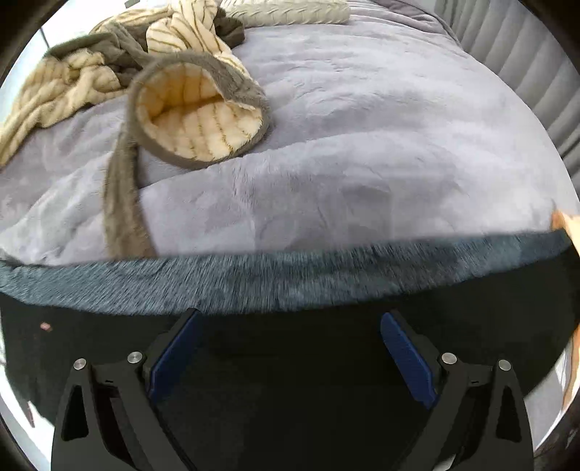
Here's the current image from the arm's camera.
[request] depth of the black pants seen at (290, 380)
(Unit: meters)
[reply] 0.107 m
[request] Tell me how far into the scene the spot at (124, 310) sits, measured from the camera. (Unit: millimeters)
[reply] 127 mm
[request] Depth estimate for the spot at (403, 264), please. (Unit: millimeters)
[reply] 134 mm
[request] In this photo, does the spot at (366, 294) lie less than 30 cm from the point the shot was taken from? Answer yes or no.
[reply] Yes
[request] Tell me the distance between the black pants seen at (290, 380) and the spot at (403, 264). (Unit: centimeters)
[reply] 10.1 cm
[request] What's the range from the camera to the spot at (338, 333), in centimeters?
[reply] 11.9 cm
